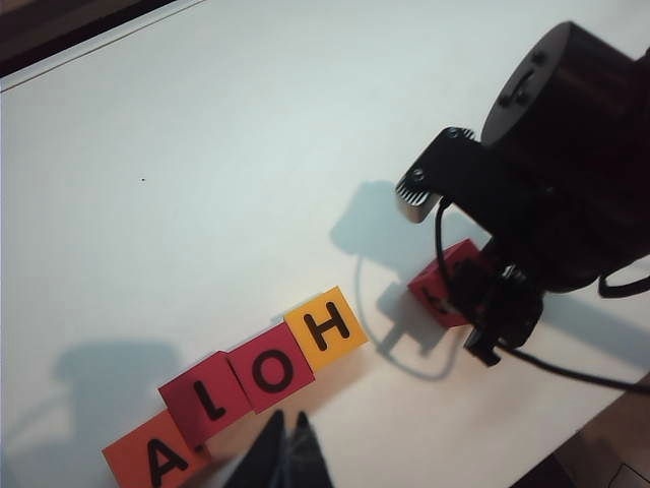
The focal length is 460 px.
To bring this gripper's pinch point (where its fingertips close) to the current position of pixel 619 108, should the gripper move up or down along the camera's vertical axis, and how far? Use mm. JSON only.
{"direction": "up", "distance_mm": 92}

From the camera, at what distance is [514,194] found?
283 mm

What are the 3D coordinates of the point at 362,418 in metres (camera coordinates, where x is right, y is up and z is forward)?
(0.024, -0.147, 0.392)

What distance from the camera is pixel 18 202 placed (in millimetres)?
423

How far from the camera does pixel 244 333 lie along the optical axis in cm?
40.4

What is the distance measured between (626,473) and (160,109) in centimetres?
116.8

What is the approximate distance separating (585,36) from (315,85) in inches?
12.75

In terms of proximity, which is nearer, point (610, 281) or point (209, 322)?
point (209, 322)

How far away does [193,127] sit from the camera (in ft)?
1.492

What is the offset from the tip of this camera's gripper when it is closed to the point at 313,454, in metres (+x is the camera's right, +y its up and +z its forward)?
(0.006, 0.001, -0.014)

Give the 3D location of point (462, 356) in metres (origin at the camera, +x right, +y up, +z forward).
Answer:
(0.115, -0.099, 0.411)

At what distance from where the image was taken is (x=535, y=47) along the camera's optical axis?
0.719ft

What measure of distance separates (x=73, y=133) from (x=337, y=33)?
0.285m

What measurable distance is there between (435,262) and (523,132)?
0.221 m

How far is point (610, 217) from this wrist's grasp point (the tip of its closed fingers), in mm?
191

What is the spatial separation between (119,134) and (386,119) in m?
0.263

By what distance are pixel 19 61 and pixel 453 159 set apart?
0.444 metres

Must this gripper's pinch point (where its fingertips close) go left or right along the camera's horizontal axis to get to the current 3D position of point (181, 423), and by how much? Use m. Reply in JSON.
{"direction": "left", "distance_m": 0.101}

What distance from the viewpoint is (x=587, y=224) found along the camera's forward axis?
0.770 feet

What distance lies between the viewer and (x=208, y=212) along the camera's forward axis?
1.419ft

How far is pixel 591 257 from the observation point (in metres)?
0.247

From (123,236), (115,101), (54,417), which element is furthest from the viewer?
(115,101)

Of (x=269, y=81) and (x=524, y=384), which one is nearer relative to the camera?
(x=524, y=384)

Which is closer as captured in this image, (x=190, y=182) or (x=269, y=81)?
(x=190, y=182)

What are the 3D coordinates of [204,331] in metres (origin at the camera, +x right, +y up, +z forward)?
(-0.113, -0.076, 0.403)

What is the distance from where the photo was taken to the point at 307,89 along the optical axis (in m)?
0.474

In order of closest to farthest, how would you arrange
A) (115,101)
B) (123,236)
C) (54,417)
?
1. (54,417)
2. (123,236)
3. (115,101)
